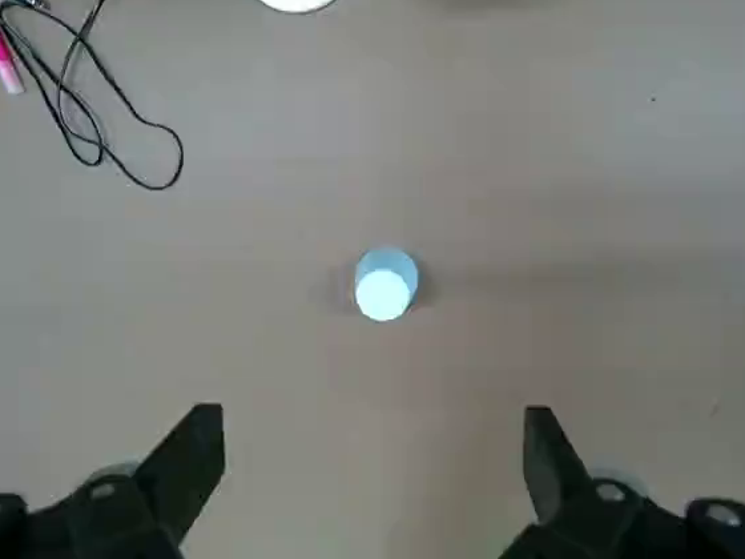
How far past the fingertips, in the pointing direction, is the blue cup located at (383, 286)?
[A] 183mm
[B] 390mm
[C] 85mm
Answer:
B
am I lined up on the blue cup located at (383, 286) to within 20mm
[A] No
[B] Yes
Answer:
A
